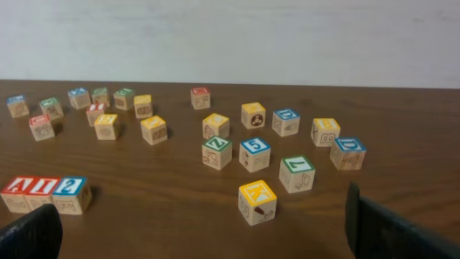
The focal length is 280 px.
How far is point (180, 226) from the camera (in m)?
0.304
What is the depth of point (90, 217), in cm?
32.0
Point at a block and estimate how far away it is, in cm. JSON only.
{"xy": [256, 198], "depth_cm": 29.3}
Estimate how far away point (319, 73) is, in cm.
58.3
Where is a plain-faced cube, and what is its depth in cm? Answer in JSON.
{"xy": [346, 150], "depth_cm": 35.3}
